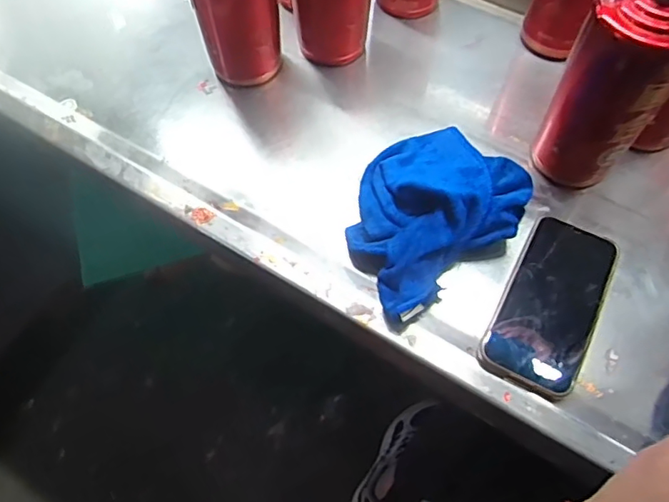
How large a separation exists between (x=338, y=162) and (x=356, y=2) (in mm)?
164

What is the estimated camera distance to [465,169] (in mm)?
490

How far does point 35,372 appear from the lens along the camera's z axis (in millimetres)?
1160

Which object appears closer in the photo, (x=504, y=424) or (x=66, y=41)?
(x=504, y=424)

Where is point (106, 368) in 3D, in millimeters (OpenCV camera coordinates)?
(-491, 254, 1179)

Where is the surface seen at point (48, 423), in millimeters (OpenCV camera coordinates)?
(-583, 352, 1115)

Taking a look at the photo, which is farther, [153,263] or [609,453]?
[153,263]

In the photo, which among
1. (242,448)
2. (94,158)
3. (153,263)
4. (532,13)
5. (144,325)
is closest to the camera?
(94,158)

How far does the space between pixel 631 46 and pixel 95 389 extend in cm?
113.5

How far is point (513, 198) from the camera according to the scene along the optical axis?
480 mm

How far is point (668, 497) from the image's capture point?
0.293 metres

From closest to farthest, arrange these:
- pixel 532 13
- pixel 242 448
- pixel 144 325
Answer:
1. pixel 532 13
2. pixel 242 448
3. pixel 144 325

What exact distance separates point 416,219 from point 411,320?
8.8 cm

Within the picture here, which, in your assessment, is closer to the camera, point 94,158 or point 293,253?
point 293,253

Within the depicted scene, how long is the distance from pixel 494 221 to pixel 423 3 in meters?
0.314

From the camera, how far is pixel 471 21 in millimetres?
666

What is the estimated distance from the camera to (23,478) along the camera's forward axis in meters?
1.063

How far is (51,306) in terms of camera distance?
48.64 inches

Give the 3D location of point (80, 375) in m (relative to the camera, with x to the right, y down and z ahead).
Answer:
(-0.544, 0.267, 1.173)

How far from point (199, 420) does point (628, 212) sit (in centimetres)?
92.5

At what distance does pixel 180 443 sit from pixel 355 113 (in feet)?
2.723

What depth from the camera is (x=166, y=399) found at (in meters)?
1.159

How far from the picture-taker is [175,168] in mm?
553
